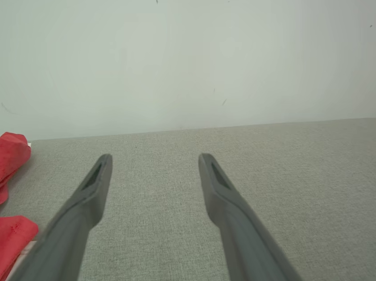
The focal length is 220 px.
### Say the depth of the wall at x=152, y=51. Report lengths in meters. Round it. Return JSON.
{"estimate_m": 0.51}

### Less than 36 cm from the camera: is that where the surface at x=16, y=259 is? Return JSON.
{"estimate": true}

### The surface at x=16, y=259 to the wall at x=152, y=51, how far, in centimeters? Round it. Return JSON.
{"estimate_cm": 47}

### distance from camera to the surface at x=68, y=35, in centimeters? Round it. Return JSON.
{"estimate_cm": 44}

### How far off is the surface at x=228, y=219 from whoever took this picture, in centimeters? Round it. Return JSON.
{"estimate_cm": 7}

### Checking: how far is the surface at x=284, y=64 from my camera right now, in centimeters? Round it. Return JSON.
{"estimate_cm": 60}

